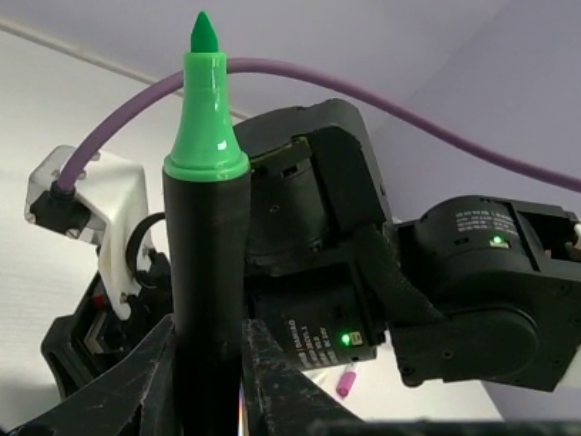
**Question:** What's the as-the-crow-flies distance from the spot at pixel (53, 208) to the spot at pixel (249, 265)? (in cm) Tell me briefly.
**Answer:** 8.7 cm

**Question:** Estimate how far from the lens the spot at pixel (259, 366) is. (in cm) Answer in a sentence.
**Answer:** The depth is 10.3 cm.

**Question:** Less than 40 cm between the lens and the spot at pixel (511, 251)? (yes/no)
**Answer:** yes

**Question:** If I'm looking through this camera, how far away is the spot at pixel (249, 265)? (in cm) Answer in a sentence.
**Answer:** It's about 22.9 cm away.

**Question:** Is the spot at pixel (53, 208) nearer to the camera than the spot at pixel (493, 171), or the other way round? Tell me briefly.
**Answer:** The spot at pixel (53, 208), by the look of it.

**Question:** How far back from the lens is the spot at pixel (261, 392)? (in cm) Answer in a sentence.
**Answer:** It's 9.0 cm away.

